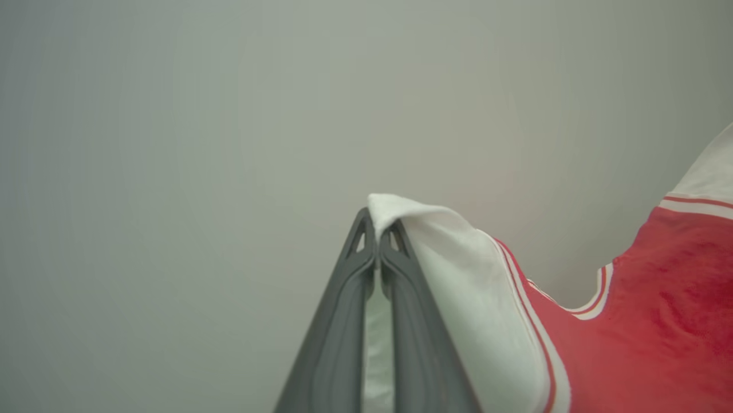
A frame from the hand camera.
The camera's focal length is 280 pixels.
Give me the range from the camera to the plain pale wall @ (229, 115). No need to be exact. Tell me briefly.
Relative to the camera, the plain pale wall @ (229, 115) sits at a depth of 0.27 m.
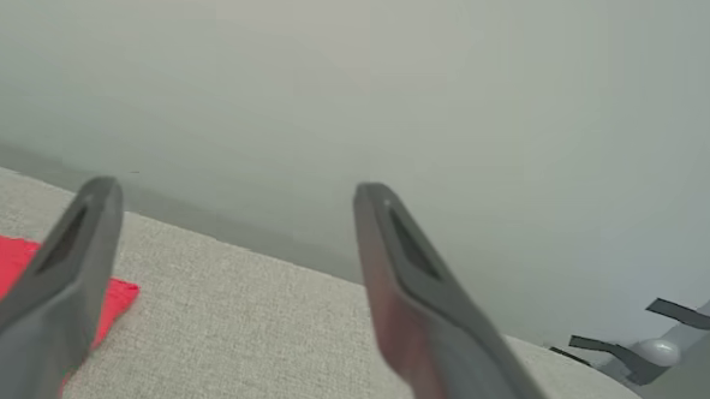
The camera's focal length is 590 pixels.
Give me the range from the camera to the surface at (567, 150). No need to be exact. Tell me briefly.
Relative to the camera, the surface at (567, 150) sits at a depth of 0.53 m.
